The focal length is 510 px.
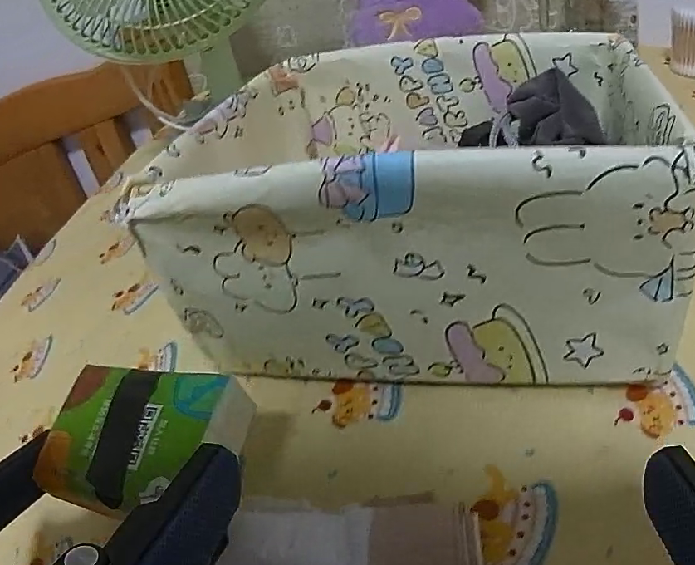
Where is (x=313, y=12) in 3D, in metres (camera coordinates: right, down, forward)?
(-0.056, -0.340, 0.585)

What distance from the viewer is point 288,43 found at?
62.1 centimetres

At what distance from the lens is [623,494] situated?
138 millimetres

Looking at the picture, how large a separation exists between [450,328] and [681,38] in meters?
0.459

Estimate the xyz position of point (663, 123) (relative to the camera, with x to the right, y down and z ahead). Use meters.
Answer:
(0.097, -0.052, 0.133)

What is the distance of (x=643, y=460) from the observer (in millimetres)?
144

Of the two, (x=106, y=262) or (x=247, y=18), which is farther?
(x=247, y=18)

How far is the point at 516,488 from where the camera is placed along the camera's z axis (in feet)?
0.501

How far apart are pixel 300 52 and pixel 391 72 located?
16.51 inches

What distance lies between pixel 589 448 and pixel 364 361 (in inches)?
3.48

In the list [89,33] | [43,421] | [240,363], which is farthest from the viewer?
[89,33]

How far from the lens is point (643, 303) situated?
0.459 feet

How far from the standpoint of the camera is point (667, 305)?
13.7cm

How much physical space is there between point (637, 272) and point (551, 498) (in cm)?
7.8

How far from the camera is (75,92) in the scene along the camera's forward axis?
68.8 centimetres

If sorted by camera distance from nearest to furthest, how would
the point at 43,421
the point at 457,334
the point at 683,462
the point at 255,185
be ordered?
the point at 683,462, the point at 255,185, the point at 457,334, the point at 43,421

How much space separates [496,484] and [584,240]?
0.086 meters

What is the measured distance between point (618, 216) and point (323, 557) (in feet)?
0.418

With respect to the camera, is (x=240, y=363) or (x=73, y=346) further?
(x=73, y=346)

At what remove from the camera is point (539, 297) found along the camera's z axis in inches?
5.92

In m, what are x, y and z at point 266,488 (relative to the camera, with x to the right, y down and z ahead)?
(-0.032, 0.076, 0.179)

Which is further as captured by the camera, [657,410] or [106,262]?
[106,262]

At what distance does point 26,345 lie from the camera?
30.6 centimetres
